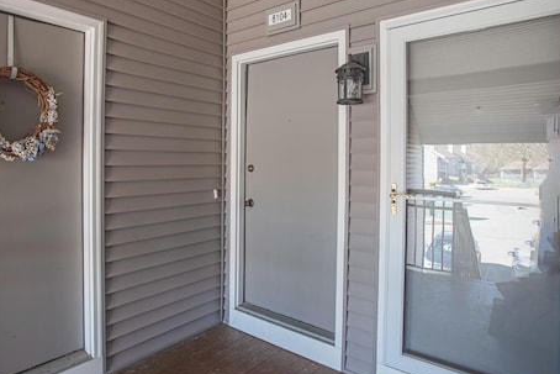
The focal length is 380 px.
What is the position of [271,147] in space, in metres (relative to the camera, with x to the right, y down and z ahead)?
(-0.07, -0.31, 2.94)

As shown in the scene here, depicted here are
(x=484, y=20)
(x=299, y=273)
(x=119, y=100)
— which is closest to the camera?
(x=484, y=20)

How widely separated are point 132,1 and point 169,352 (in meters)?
2.45

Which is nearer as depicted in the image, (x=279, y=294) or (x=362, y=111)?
(x=362, y=111)

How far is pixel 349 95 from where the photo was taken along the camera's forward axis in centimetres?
230

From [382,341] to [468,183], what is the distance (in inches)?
41.8

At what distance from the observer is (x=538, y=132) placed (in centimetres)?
193

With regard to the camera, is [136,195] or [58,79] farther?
[136,195]

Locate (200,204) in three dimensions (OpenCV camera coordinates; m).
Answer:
(-0.64, 0.13, 2.98)

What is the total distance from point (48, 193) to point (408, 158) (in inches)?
83.6

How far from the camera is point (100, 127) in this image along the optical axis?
89.0 inches

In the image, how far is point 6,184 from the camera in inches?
76.2

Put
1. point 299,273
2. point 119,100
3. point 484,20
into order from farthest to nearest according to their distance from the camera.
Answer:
1. point 299,273
2. point 119,100
3. point 484,20

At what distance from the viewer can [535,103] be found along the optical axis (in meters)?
1.93

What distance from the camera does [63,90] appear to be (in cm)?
212

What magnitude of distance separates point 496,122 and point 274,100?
149 cm

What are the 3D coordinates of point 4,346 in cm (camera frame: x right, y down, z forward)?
(-149, 85, 200)

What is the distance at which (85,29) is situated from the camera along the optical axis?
2.17 meters

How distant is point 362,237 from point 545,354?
1.02 meters

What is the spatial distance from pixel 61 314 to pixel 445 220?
231 cm

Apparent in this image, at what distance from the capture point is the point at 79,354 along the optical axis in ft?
7.57

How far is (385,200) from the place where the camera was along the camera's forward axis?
234 cm

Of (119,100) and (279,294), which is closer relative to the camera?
(119,100)
